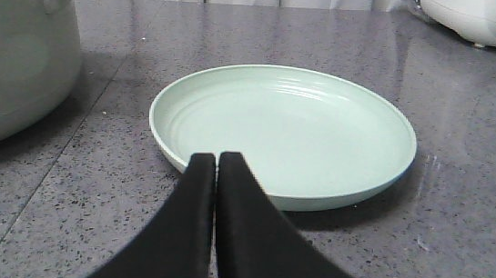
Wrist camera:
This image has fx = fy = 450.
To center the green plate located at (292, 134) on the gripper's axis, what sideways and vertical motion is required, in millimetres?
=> 63 to the right, 105 down
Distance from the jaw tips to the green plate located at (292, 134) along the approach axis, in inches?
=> 8.6
